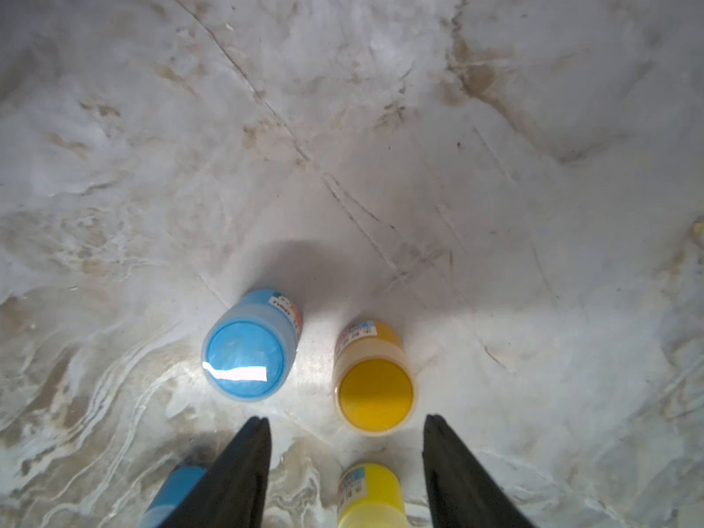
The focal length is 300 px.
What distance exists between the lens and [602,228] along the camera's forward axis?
0.458 ft

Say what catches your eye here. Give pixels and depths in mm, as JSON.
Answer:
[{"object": "marble floor", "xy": [525, 182], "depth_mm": 135}, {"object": "yellow-lidded can", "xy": [369, 496], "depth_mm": 140}, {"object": "blue-lidded paint can", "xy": [246, 356], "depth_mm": 110}, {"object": "orange-lidded paint can", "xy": [374, 393], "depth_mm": 115}]

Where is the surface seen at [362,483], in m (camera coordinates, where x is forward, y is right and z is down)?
(0.146, 0.005, 0.101)

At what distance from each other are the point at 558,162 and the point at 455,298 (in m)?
0.072

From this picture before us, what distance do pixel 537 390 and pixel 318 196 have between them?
0.470 feet

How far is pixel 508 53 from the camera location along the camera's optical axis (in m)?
0.124

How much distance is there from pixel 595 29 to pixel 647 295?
0.379ft

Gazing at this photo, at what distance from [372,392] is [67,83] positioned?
0.172 m

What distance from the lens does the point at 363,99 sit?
4.95 inches

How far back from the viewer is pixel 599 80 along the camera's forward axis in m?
0.128

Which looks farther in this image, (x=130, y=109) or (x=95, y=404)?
(x=95, y=404)

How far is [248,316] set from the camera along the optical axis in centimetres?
10.8

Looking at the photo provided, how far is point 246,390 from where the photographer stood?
0.112 m

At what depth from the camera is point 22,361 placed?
0.141 m

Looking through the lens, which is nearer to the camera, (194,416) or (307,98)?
(307,98)

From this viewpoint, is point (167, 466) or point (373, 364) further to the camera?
point (167, 466)

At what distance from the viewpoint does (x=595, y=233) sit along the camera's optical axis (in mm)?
140

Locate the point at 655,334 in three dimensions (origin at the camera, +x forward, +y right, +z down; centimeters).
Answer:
(15.1, 15.2, 3.3)
